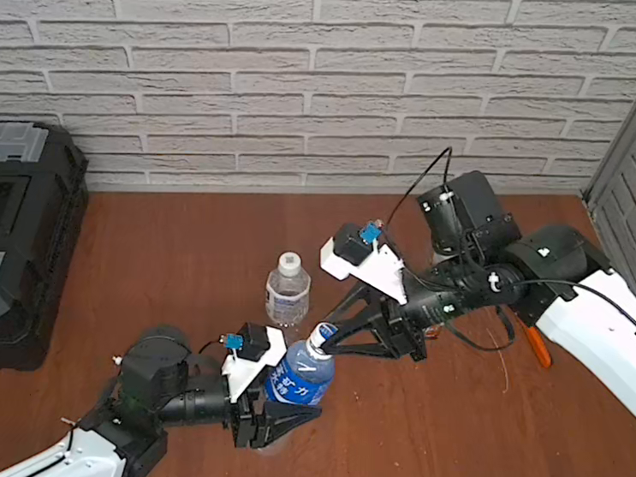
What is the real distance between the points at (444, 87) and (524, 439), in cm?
59.9
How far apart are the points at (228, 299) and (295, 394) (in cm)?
40.2
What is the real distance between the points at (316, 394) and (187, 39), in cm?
63.1
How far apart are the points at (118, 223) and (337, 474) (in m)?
0.618
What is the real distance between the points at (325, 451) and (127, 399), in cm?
36.5
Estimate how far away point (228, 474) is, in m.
0.879
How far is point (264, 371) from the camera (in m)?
0.667
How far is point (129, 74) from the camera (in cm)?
107.2
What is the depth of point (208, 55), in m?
1.040
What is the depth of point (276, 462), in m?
0.891
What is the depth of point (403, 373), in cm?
98.0
